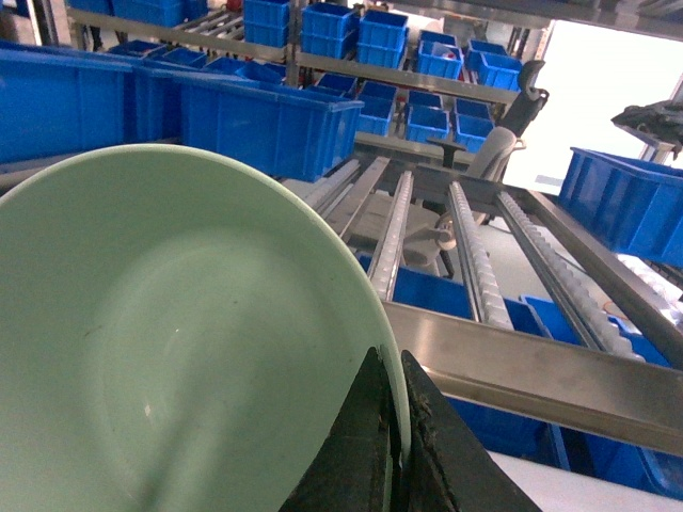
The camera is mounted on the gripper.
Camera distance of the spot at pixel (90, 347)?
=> About 5.2 inches.
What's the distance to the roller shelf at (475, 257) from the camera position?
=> About 28.6 inches.
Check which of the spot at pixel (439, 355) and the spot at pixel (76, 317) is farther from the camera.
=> The spot at pixel (439, 355).
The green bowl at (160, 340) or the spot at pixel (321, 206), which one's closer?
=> The green bowl at (160, 340).
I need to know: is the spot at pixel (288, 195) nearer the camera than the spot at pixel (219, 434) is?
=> Yes.
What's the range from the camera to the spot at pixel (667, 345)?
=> About 21.0 inches.
